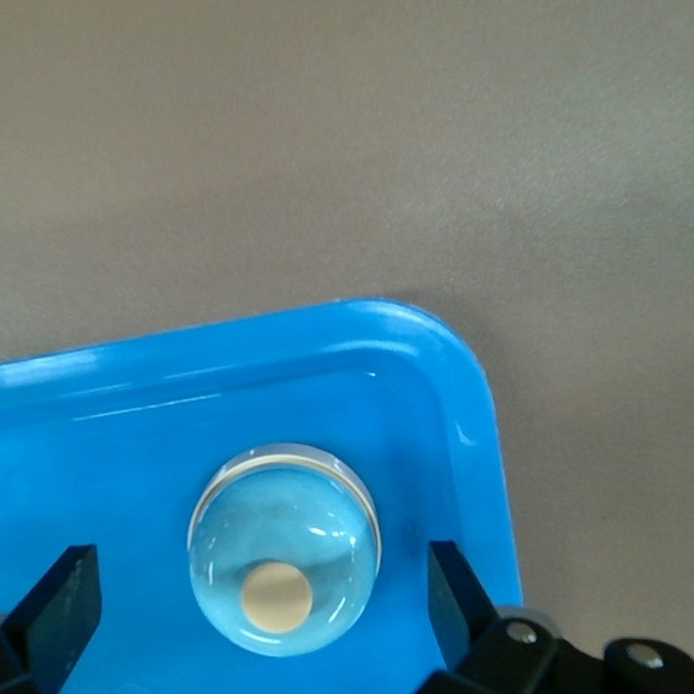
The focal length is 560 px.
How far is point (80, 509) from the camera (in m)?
0.197
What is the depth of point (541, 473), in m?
0.190
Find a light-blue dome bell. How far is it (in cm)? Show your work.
Pixel: (285, 525)
Endpoints: (269, 446), (299, 654)
Span in the image = √((299 − 269)² + (654 − 446)²) = 210 px
True span ≈ 6.2 cm
Depth = focal length × true span / span in the image = 560 × 6.2 / 210 = 16.5 cm
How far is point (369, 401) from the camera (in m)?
0.187
